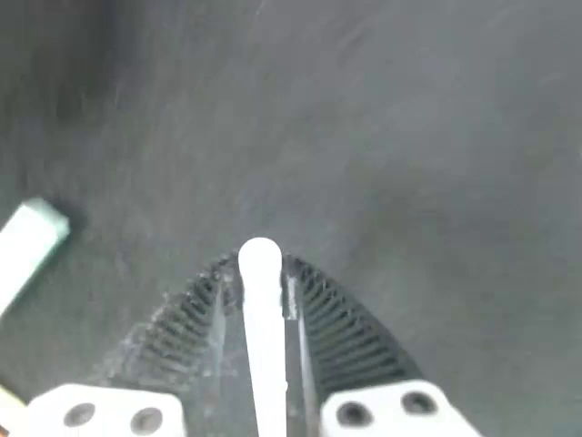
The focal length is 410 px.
Looking through the camera, the point at (x=528, y=127) is about 20.3 cm away.
The distance from the camera to the point at (x=65, y=223) comes out to 18.5 cm.
The real-world distance between the point at (x=80, y=324) and the point at (x=65, y=223) is approximately 5.1 cm.
